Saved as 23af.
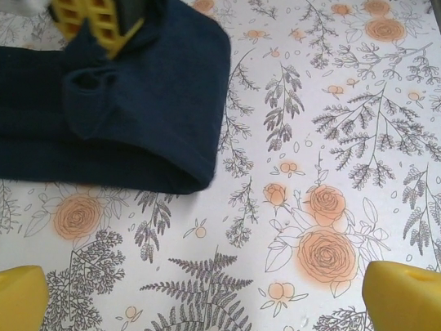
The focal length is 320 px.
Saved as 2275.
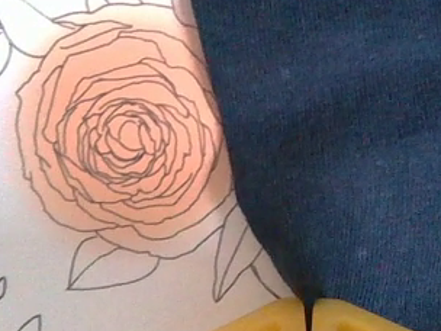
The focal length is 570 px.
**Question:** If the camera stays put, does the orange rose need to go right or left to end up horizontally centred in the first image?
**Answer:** left

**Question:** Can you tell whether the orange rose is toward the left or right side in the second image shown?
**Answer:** left

